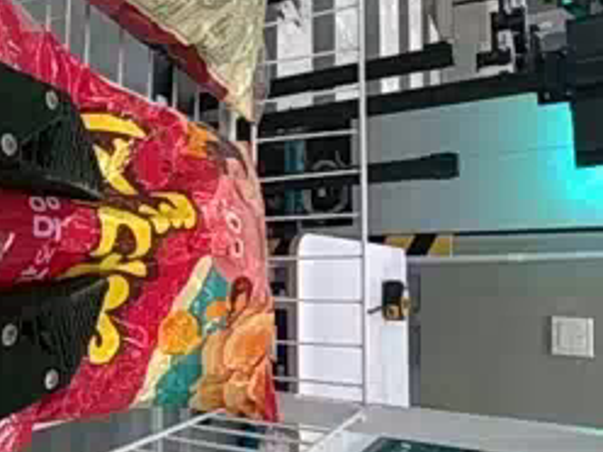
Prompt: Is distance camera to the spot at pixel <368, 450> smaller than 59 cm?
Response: No

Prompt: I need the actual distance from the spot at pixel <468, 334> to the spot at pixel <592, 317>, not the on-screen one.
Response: About 39.0 cm

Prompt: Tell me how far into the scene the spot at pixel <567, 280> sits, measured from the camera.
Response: About 174.6 cm

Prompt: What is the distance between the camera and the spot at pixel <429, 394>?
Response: About 190.7 cm

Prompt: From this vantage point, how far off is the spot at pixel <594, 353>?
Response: About 169.5 cm

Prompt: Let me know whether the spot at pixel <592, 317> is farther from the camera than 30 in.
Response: Yes

